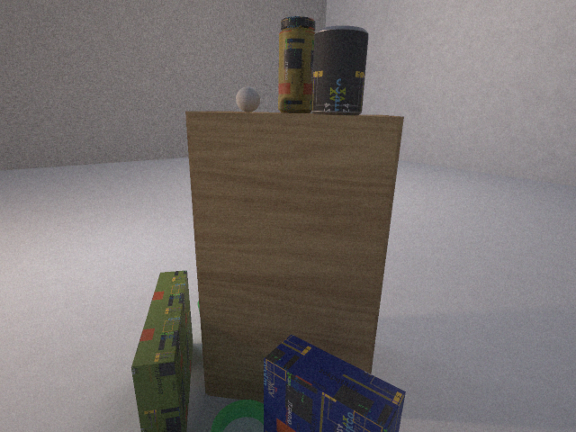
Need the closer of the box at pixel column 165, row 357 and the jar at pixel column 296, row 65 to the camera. the box
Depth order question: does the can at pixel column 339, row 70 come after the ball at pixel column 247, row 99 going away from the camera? no
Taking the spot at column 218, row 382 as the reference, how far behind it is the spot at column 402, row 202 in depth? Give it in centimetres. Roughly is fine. roughly 135 cm
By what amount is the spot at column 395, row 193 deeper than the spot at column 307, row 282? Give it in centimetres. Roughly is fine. roughly 165 cm
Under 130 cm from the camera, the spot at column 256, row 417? yes
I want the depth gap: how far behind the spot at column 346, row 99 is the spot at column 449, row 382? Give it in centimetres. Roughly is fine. roughly 21 cm
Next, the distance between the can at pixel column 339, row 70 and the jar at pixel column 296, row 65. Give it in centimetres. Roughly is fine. roughly 12 cm
